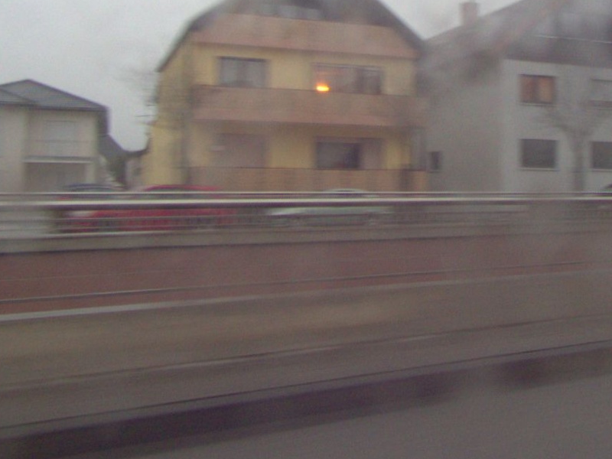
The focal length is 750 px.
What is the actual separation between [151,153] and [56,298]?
3173cm

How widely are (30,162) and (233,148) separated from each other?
23.6 m

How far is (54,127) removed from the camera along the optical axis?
1867 inches

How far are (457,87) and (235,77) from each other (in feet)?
38.7

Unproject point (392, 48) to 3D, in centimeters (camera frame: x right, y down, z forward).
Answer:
(349, -698, 2958)

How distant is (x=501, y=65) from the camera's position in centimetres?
3142

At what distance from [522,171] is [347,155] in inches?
314

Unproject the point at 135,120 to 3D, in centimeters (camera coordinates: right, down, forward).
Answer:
(-371, -231, 1665)

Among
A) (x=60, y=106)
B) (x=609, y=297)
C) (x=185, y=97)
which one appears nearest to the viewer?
(x=609, y=297)

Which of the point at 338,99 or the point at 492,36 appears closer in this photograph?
the point at 338,99

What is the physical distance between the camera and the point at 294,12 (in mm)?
28159

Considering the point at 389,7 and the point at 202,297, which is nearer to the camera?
the point at 202,297

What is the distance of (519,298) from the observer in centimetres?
626

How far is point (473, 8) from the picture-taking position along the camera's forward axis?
39471 mm

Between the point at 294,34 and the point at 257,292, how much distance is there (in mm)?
16181

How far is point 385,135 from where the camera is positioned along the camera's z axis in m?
30.0

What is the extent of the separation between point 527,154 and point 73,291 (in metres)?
23.9

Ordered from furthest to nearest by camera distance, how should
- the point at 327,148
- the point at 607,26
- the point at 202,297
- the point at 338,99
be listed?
1. the point at 607,26
2. the point at 327,148
3. the point at 338,99
4. the point at 202,297

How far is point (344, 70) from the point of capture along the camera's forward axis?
29783 millimetres

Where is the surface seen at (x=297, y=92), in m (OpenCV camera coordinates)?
(-0.31, -4.83, 27.37)

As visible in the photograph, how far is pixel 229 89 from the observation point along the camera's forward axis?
87.4ft

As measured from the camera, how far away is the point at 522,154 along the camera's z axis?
32035 millimetres

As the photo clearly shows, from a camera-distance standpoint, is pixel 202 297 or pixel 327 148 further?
pixel 327 148
